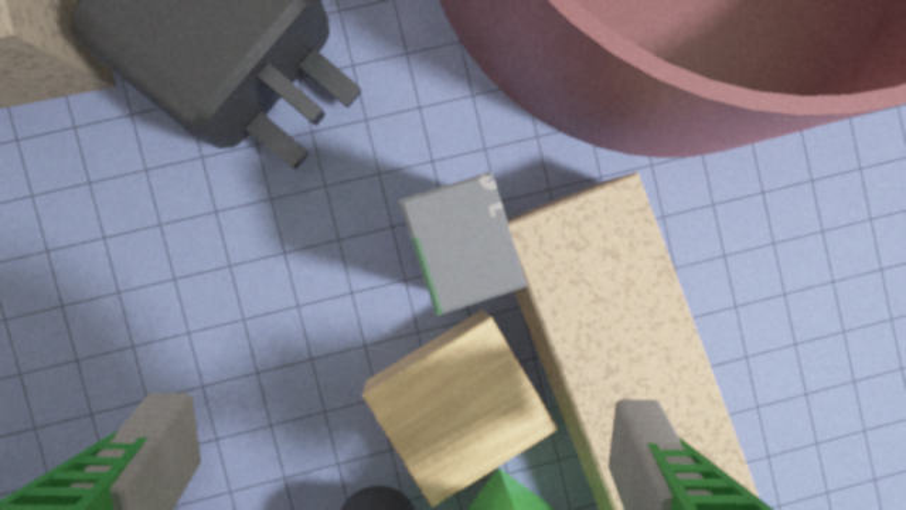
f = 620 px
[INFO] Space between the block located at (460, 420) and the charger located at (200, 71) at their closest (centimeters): 6.0
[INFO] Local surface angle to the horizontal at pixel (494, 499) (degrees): 90
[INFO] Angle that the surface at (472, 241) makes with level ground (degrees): 0
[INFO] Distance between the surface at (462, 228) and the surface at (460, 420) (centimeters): 6.3
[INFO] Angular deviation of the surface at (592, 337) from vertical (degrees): 90
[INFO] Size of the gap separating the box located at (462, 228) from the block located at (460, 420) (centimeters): 1.0
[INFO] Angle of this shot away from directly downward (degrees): 4
